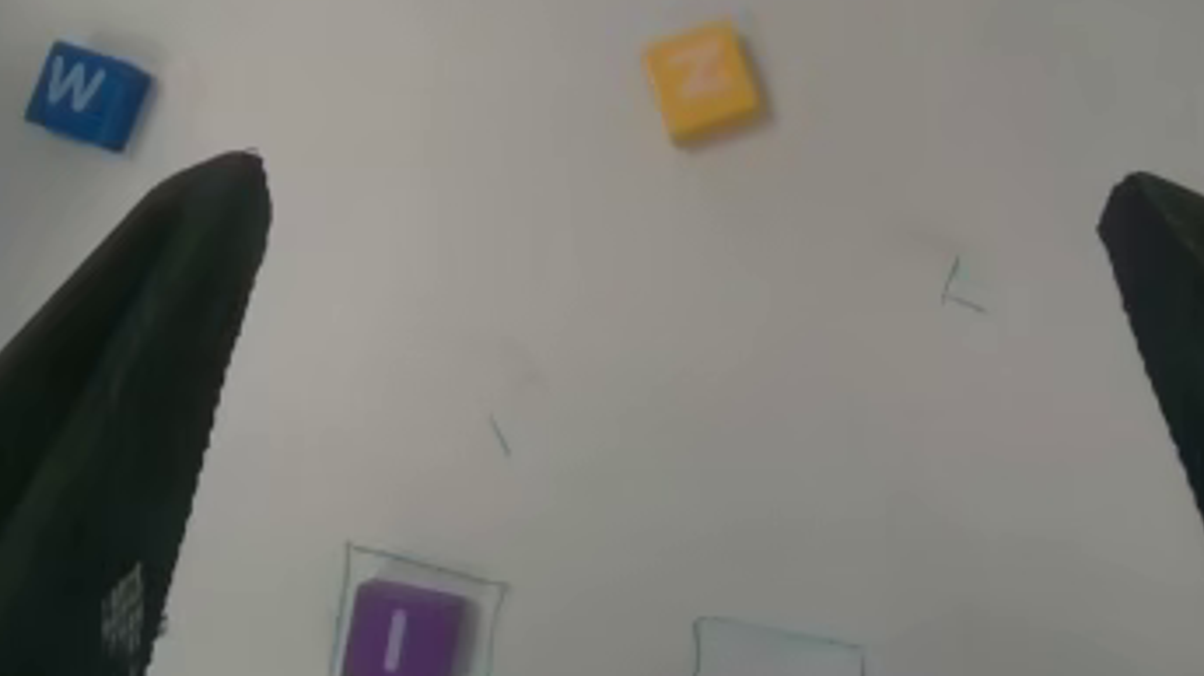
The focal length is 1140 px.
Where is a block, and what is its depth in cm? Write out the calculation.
Position in the image: (89, 96)
Opposite edges: (41, 80), (137, 112)
Size in pixels = sqrt((137 - 41)^2 + (112 - 80)^2) = 101 px
Actual size: about 3.3 cm
Depth = focal length * actual size / size in pixels = 1140 * 3.3 / 101 = 37.2 cm
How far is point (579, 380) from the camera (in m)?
0.355
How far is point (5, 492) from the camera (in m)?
0.084
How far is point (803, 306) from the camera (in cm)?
35.1
